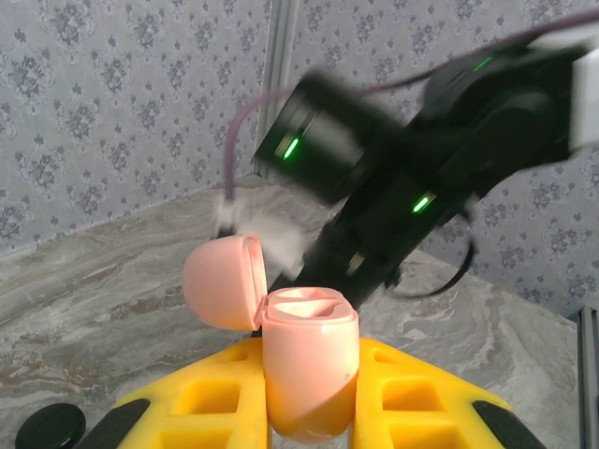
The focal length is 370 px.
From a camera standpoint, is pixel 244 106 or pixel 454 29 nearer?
pixel 454 29

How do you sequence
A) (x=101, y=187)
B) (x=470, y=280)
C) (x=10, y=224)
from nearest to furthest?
(x=10, y=224) < (x=101, y=187) < (x=470, y=280)

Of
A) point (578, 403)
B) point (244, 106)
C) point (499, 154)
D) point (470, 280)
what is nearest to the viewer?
point (499, 154)

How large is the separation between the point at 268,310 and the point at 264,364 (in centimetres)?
1.1

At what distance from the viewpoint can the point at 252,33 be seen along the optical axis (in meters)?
0.750

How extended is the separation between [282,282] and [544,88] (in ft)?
0.617

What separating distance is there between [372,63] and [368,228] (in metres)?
0.591

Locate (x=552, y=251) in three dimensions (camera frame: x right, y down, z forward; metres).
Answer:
(0.441, 0.046, 0.645)

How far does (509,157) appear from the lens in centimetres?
18.5

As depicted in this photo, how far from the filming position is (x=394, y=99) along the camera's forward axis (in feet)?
2.358

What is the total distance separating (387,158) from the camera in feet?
0.715

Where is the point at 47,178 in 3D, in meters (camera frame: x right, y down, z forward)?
(-0.376, -0.069, 0.531)

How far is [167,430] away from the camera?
5.4cm

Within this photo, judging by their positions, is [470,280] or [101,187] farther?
[470,280]

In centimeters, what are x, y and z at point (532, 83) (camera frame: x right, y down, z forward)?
(11.2, -7.0, 17.9)

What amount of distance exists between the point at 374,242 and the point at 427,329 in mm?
343

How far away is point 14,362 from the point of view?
1.215ft

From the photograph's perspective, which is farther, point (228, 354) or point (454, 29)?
point (454, 29)

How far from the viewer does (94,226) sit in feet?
1.952

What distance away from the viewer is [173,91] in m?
0.652

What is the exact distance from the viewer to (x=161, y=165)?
0.693 metres

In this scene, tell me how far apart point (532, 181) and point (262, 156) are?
0.593 metres

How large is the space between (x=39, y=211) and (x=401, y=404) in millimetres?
629
